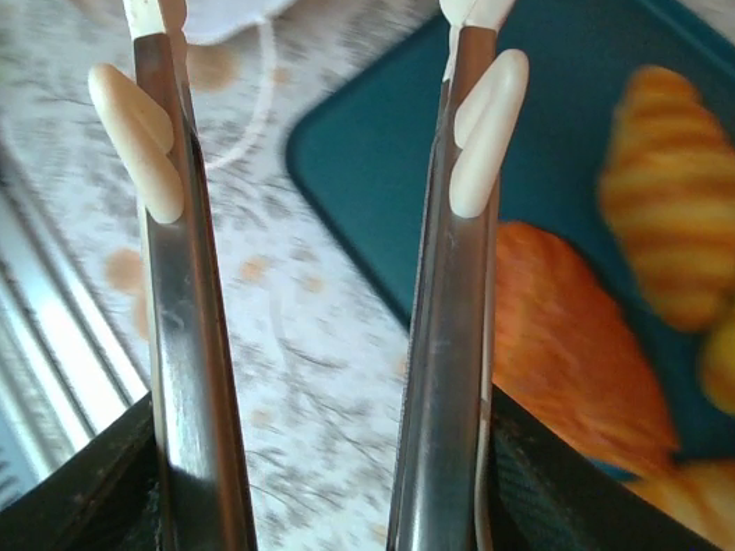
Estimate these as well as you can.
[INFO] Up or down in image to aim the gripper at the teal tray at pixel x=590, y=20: up
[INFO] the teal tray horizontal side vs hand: right
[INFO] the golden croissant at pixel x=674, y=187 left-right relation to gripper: right
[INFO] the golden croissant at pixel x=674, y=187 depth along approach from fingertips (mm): 186
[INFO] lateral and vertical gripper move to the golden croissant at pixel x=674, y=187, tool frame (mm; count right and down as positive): (187, 38)
